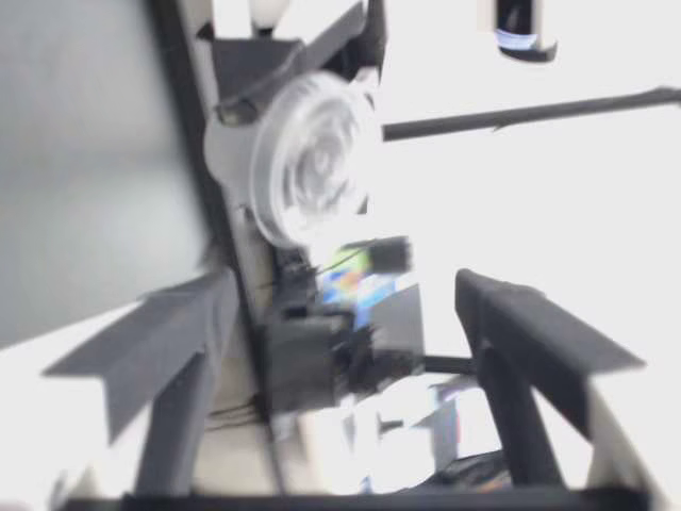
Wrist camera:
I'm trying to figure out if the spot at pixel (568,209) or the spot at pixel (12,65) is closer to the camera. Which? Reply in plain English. Should be the spot at pixel (12,65).
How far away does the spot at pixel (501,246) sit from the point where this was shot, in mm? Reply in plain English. Approximately 977 millimetres.
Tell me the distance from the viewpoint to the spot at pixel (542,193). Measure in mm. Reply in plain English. Maybe 946 millimetres.
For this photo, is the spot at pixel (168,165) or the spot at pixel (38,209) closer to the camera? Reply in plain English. The spot at pixel (38,209) is nearer.
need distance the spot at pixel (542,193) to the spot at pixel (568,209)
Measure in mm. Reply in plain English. Looks like 46 millimetres.
